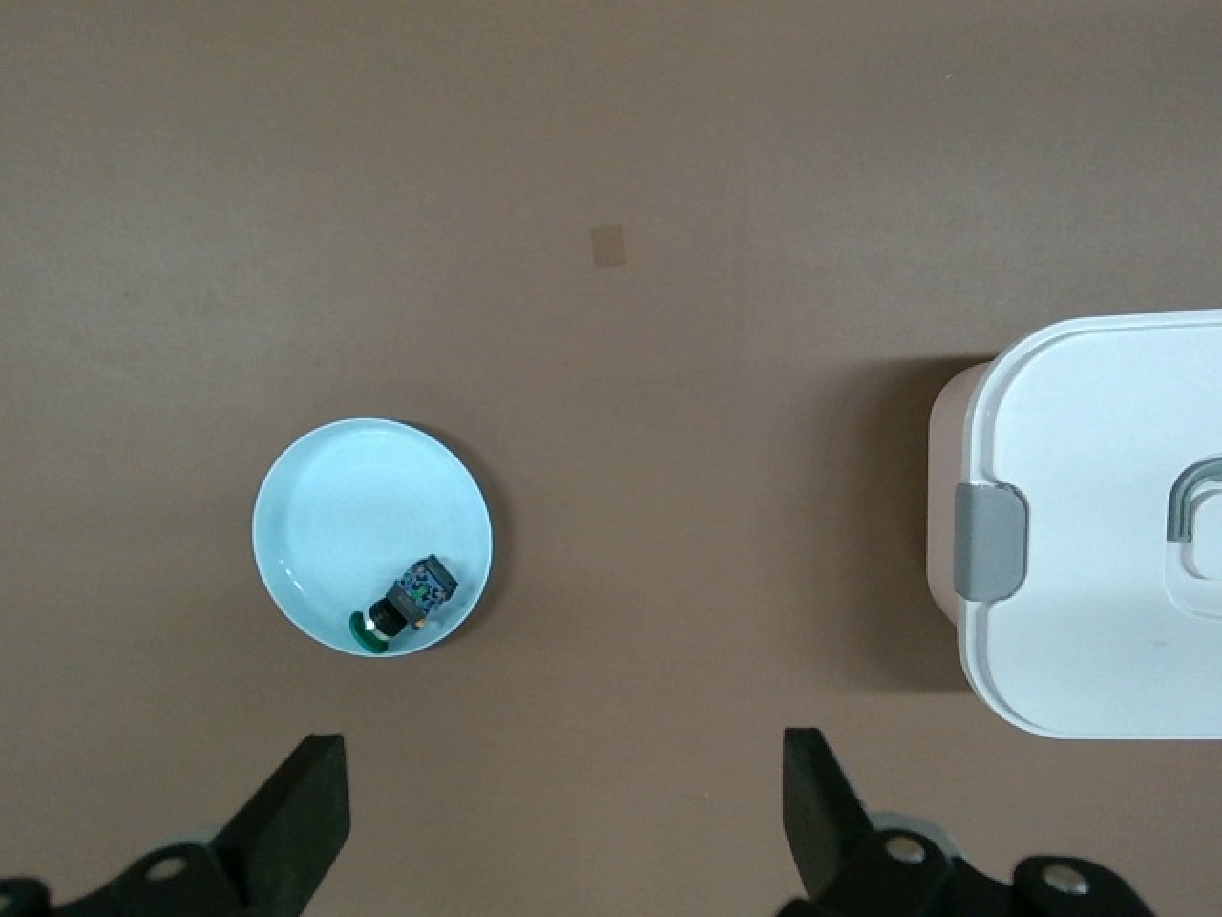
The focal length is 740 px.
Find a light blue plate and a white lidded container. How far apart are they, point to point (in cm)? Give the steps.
Light blue plate: at (333, 507), depth: about 57.5 cm
White lidded container: at (1087, 631), depth: about 40.5 cm
Difference across the image: about 48.4 cm
Depth difference = 57.5 - 40.5 = 17.0 cm
Total distance = sqrt(difference across the image^2 + depth difference^2) = sqrt(48.4^2 + 17.0^2) = 51.3 cm
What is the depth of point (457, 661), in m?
0.590
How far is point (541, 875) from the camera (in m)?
0.612
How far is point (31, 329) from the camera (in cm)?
57.0
